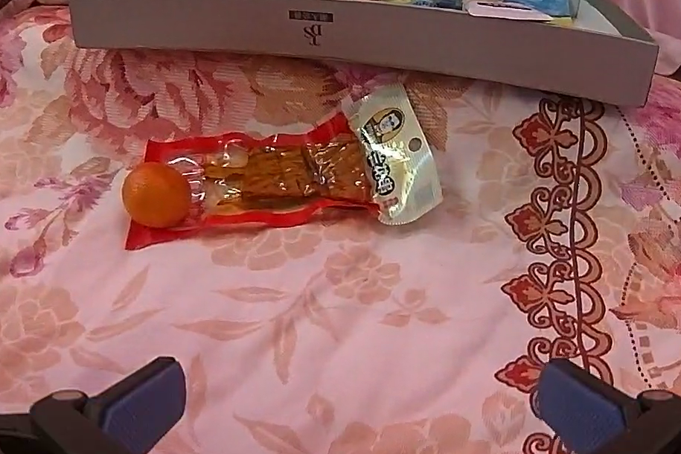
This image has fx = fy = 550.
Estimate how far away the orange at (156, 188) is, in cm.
27.5
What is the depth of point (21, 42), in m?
0.339
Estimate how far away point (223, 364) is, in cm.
20.4
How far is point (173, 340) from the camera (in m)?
0.210
